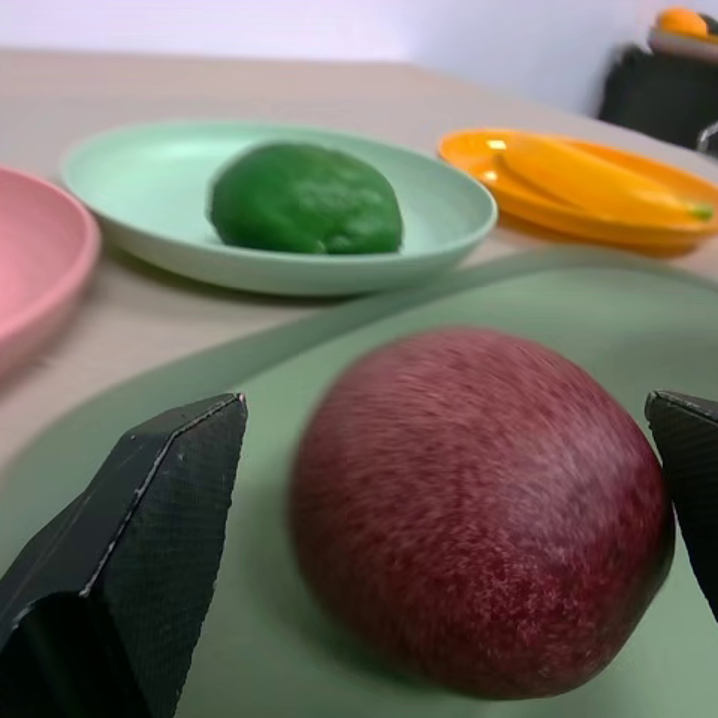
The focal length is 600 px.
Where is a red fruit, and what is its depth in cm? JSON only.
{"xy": [482, 524], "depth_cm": 8.1}
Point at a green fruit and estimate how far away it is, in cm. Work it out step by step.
Position in the image: (286, 198)
Opposite edges: (211, 198), (395, 198)
Size in the image = 395 − 211 = 184 px
Actual size ≈ 7.1 cm
Distance = focal length × actual size ÷ size in the image = 600 × 7.1 ÷ 184 = 23.2 cm
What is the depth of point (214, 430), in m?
0.091
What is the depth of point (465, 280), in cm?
26.3
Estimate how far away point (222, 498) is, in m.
0.093
